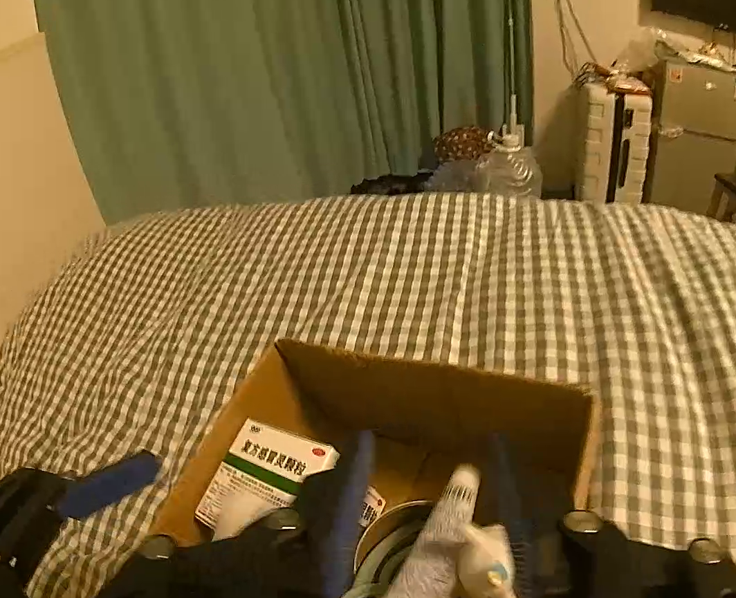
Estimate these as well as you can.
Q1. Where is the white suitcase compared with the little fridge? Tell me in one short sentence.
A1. The white suitcase is standing right next to the fridge, on its left.

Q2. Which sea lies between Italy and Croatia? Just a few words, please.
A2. The Adriatic Sea

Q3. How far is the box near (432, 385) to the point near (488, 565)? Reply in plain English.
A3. ~0.11 metres

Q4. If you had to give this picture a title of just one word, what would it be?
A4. Unpacking

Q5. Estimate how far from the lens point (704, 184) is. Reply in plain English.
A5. Approximately 1.35 metres.

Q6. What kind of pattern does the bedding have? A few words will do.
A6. A checked gingham pattern

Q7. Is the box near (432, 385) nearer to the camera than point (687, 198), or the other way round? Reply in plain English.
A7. The box near (432, 385).

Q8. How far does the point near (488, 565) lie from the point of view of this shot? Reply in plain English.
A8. The depth is 0.16 metres.

